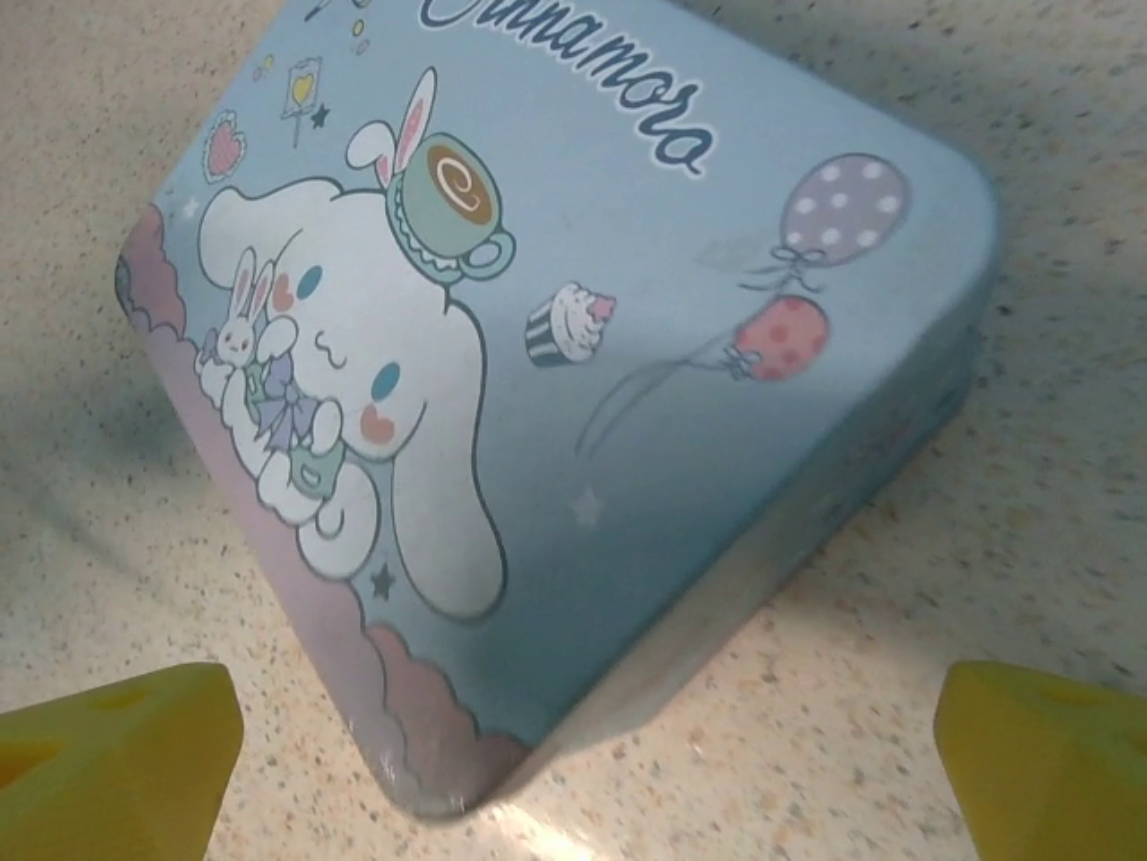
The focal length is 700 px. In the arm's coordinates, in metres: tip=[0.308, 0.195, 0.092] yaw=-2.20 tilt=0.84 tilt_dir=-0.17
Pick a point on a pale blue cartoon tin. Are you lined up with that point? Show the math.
Pale blue cartoon tin: at (543, 313)
Where the gripper would land if it went straight down: (613, 693)
Gap right in the image: about -0.009 m
Gap up in the image: about 0.059 m
Image right, in the arm's axes = (cos(yaw), sin(yaw)) = (cos(-2.20), sin(-2.20)) = (-0.589, -0.808)
Image up, in the arm's axes = (-sin(yaw), cos(yaw)) = (0.808, -0.589)
Move = gap right * image right + gap up * image up = -0.009 * (-0.589, -0.808) + 0.059 * (0.808, -0.589) = (0.053, -0.027) m
Target = tip + move = (0.308, 0.195) + (0.053, -0.027) = (0.361, 0.168) m
Length of the move = sqrt(0.053^2 + (-0.027)^2) = 0.059 m
Lined up (within 0.02 m)? 0.059 >= 0.02, so no
